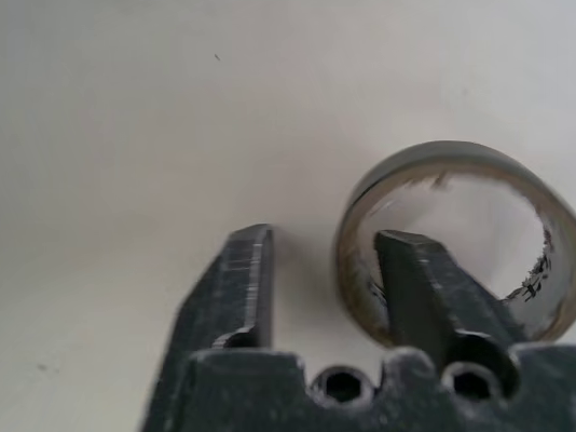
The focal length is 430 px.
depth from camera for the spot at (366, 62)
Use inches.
4.7in

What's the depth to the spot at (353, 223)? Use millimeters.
102mm

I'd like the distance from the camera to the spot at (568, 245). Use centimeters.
9.0cm

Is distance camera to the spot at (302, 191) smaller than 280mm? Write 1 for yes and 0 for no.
1

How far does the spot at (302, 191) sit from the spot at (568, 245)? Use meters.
0.063m

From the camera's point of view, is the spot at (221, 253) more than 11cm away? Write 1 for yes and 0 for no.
0

